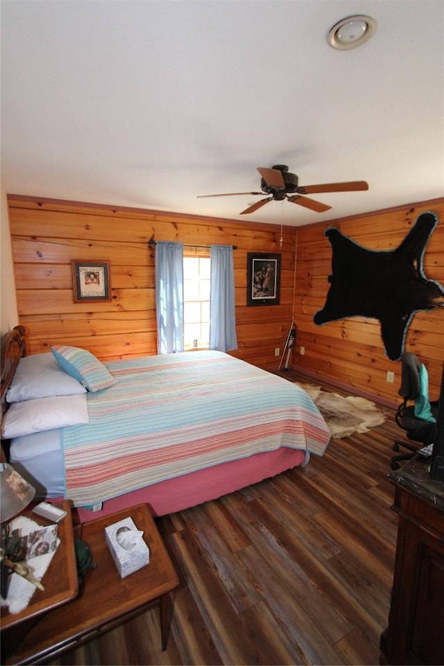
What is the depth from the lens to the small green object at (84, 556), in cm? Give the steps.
Edges: (78, 538), (82, 578)
True size across the line of sight ≈ 17.0 cm
Apparent size = √((82 − 78)² + (578 − 538)²) = 40 px
Focal length ≈ 300 px
Depth = focal length × true size ÷ apparent size = 300 × 17.0 ÷ 40 = 127.5 cm
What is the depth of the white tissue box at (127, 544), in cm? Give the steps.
Edges: (118, 521), (138, 570)
True size across the line of sight ≈ 22.6 cm
Apparent size = √((138 − 118)² + (570 − 521)²) = 53 px
Depth = focal length × true size ÷ apparent size = 300 × 22.6 ÷ 53 = 127.9 cm
